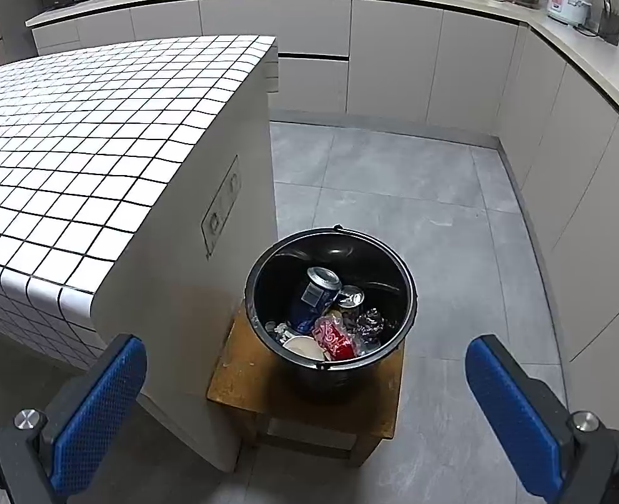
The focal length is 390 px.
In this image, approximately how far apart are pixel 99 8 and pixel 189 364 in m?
2.14

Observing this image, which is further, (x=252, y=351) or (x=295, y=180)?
(x=295, y=180)

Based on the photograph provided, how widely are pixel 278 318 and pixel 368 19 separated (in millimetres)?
1537

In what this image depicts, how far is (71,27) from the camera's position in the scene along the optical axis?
1.74m

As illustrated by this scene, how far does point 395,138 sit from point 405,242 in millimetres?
769

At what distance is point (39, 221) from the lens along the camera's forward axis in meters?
0.35

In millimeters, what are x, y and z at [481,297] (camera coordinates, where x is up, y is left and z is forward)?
(-177, -638, 1327)

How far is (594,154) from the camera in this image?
3.136 ft

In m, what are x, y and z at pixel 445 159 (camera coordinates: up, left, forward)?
(0.474, -0.712, 1.887)

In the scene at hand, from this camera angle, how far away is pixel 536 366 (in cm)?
113.0

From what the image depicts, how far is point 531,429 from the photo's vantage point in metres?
0.07

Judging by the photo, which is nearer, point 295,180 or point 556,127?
point 556,127

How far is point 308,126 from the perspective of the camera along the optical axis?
2.09 meters

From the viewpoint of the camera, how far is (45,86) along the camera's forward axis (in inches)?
24.32

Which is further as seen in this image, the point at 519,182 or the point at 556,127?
the point at 519,182

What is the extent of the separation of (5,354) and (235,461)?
39.81 inches

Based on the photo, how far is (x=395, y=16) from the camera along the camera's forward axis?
1520mm

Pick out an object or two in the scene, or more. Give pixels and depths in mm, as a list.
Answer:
- wooden stool (301, 396): 687 mm
- black trash bucket (332, 296): 637 mm
- checked table (51, 146): 447 mm
- red wrapper (335, 338): 573 mm
